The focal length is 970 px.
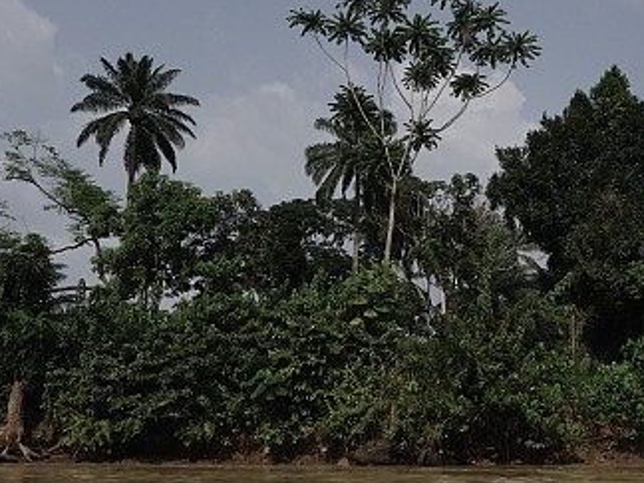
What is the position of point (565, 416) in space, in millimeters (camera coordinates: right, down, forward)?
(4883, 3503, 19060)

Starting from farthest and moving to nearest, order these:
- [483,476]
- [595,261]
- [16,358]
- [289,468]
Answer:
[595,261] > [16,358] > [289,468] > [483,476]

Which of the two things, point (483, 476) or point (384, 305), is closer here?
point (483, 476)

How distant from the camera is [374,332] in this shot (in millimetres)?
20096

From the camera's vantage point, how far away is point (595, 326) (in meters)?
28.7

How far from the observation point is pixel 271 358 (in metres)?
19.6

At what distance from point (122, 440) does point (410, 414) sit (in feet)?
19.8

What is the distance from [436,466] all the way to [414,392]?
1459 mm

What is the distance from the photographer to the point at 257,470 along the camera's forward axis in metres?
17.8

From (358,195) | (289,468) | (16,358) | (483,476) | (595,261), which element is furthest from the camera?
(358,195)

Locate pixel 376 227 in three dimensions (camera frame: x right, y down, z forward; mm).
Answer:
(2100, -511, 36913)

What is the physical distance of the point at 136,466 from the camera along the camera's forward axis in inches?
743

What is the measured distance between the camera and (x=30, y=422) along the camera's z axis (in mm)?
21849

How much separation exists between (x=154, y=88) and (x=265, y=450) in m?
20.7

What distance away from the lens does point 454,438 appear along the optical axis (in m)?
18.9

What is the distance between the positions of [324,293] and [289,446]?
3420 millimetres

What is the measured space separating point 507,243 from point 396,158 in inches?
354

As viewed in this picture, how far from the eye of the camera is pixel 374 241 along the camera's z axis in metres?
37.8

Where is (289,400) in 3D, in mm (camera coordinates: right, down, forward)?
(-652, 3226, 19632)

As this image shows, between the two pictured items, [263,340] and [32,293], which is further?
[32,293]

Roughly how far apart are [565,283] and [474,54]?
33.8ft

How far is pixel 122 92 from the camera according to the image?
36924 millimetres

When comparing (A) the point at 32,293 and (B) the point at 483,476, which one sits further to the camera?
(A) the point at 32,293
